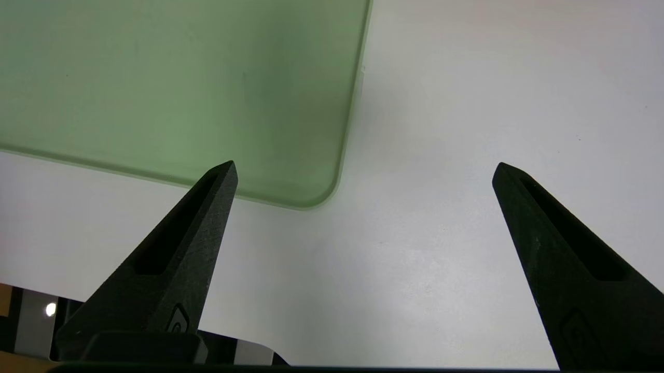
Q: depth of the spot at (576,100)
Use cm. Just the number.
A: 29.7
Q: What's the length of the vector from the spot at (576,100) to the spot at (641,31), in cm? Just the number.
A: 7.8
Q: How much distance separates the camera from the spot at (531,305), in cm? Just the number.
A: 30.7
